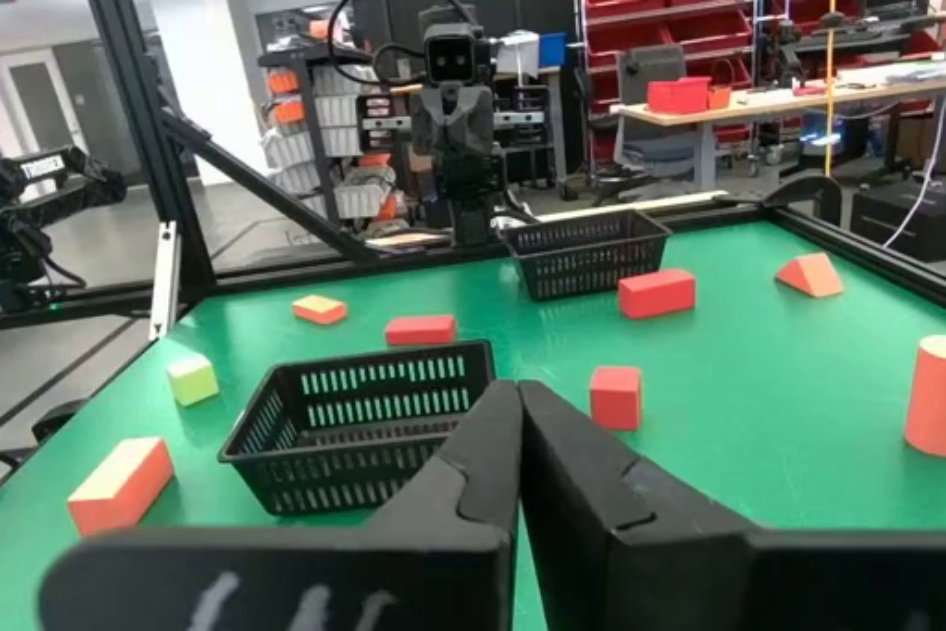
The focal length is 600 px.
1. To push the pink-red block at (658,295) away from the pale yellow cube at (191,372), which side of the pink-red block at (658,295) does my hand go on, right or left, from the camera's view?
Left
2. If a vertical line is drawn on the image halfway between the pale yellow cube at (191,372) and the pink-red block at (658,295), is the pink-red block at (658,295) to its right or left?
Right
